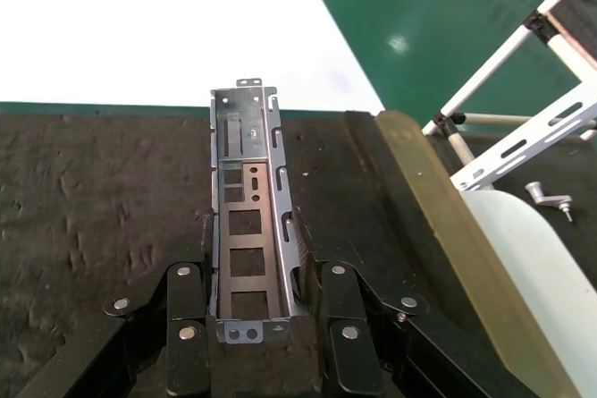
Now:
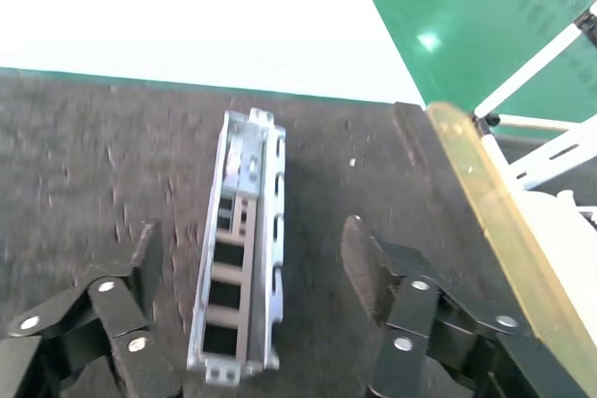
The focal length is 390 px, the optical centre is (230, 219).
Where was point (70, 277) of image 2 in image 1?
[24, 309]
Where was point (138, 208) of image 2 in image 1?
[92, 235]
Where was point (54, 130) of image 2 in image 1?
[6, 163]
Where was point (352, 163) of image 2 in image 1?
[305, 175]
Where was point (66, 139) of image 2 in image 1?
[18, 171]
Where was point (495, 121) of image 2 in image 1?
[461, 119]
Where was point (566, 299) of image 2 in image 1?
[514, 291]
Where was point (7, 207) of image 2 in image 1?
out of view
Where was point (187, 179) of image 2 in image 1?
[140, 202]
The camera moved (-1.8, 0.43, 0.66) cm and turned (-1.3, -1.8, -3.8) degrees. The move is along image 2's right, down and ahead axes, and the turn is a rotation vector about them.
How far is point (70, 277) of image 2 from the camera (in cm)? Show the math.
Same point in image 1: (24, 309)
Lens distortion: small
With the camera's turn undone = (24, 309) rotated by (1.3, 1.8, 3.8) degrees = (35, 285)
Parallax in x = 35 - 70 = -35 px
Pixels from centre = 35 - 230 = -195 px
Depth = (focal length * move right - pixels from centre * move ahead) / parallax = (390 * (-1.8) - (-195) * 0.66) / (-35) = (-702 - (-128.7)) / (-35) = -573.3 / (-35) = 16.4 cm
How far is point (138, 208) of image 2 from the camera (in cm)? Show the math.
Same point in image 1: (92, 235)
Lens distortion: small
With the camera's turn undone = (92, 235) rotated by (1.3, 1.8, 3.8) degrees = (105, 217)
Parallax in x = 105 - 138 = -33 px
Pixels from centre = 105 - 230 = -125 px
Depth = (focal length * move right - pixels from centre * move ahead) / parallax = (390 * (-1.8) - (-125) * 0.66) / (-33) = (-702 - (-82.5)) / (-33) = -619.5 / (-33) = 18.8 cm
